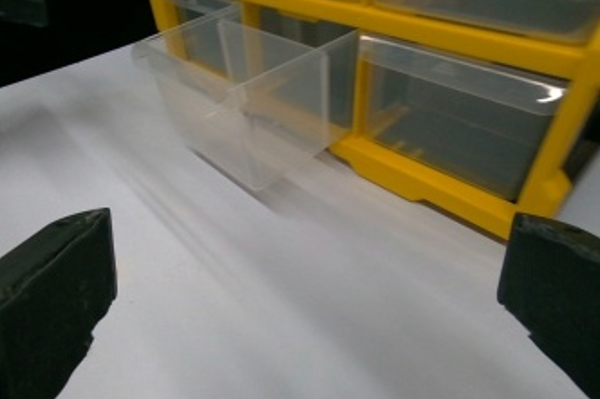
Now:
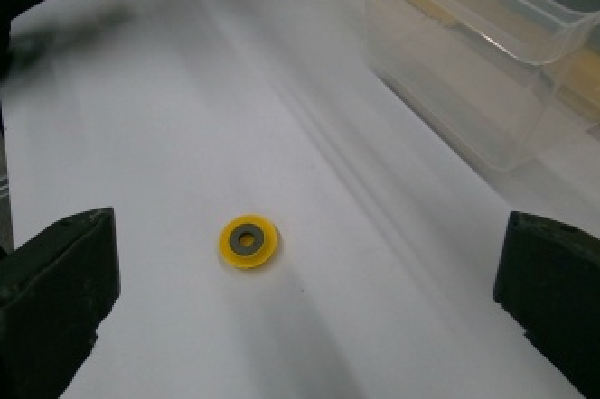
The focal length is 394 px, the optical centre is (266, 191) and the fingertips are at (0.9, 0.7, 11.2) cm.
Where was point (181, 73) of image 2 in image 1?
[36, 170]
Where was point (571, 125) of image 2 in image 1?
[298, 150]
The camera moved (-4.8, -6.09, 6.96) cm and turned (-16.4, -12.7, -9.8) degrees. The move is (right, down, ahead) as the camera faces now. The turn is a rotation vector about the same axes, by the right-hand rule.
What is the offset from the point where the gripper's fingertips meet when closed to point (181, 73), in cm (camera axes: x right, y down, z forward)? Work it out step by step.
Match in image 1: (36, 170)
Lens distortion: small
Without the rotation = (36, 170) rotated by (16.4, 12.7, 9.8) degrees = (146, 28)
Disparity in y = 28 - 73 = -45 px
Pixels from centre = 28 - 191 = -163 px
Depth = (focal length * move down - pixels from centre * move ahead) / disparity = (394 * (-6.09) - (-163) * 6.96) / (-45) = (-2399.46 - (-1134.48)) / (-45) = -1264.98 / (-45) = 28.1 cm
Right of the camera = (x - centre x) * depth / focal length = (181 - 266) * 28.1 / 394 = -6.1 cm
Down from the camera = (y - centre y) * depth / focal length = (73 - 191) * 28.1 / 394 = -8.4 cm
Offset = (right, down, depth) - fingertips = (-6.1, -8.4, 28.1) - (0.9, 0.7, 11.2) = (-7.0, -9.1, 16.9) cm
Between the fingers? no
